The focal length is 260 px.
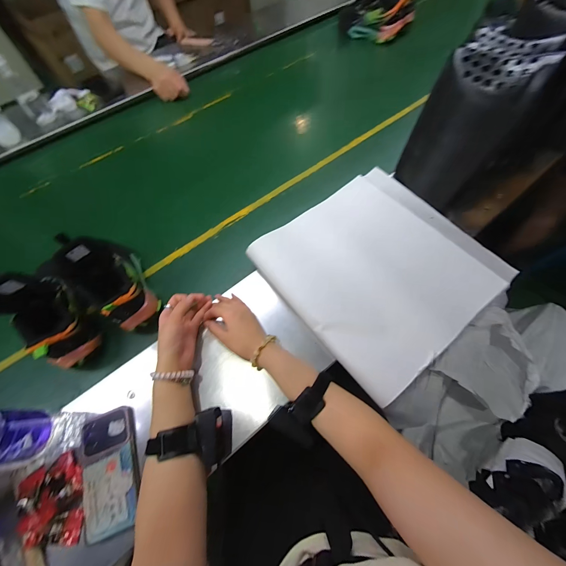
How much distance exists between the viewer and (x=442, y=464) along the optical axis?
0.677m

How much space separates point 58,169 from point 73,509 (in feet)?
2.608

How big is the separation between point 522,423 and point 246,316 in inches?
29.36

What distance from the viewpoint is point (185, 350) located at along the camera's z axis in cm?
42.3

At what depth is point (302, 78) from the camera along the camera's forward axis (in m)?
0.927

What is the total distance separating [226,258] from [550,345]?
95.9 centimetres

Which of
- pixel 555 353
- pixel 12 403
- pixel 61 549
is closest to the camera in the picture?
pixel 61 549

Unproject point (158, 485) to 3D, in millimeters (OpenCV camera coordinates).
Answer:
(-160, 259, 336)

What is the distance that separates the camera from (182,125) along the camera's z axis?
839 millimetres

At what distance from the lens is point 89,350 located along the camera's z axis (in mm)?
483

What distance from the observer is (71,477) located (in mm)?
388

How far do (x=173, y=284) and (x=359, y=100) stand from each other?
2.996 ft

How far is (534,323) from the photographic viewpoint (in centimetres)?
80.3

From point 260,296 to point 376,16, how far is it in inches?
41.76

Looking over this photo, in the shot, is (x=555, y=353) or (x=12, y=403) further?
(x=555, y=353)

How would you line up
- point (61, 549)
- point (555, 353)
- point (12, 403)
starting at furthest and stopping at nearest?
point (555, 353)
point (12, 403)
point (61, 549)

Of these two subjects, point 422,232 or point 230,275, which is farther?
point 230,275

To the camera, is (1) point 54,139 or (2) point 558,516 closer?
(2) point 558,516

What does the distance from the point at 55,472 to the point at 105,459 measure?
0.070 metres

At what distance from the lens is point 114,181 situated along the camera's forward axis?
2.504 ft

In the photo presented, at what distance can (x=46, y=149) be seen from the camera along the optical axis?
0.745 metres

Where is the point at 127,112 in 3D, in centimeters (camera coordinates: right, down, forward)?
(-48.0, -52.7, 81.3)

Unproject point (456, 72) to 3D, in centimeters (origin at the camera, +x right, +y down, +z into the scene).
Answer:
(27.4, -33.1, 41.3)
